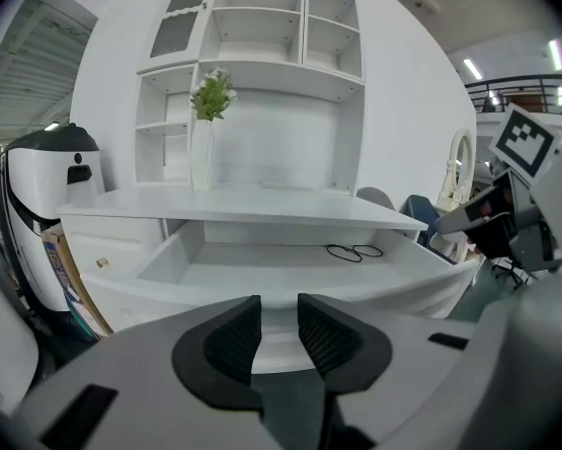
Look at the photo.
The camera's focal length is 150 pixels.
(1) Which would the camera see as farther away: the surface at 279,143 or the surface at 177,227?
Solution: surface at 279,143
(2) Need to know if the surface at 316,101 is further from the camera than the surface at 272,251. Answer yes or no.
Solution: Yes
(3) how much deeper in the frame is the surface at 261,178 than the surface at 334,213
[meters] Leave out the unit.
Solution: 0.505
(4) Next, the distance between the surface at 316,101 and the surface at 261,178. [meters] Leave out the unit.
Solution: 0.531
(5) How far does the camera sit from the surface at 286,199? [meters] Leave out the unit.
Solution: 0.404
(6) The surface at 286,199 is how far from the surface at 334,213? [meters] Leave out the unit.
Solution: 0.146
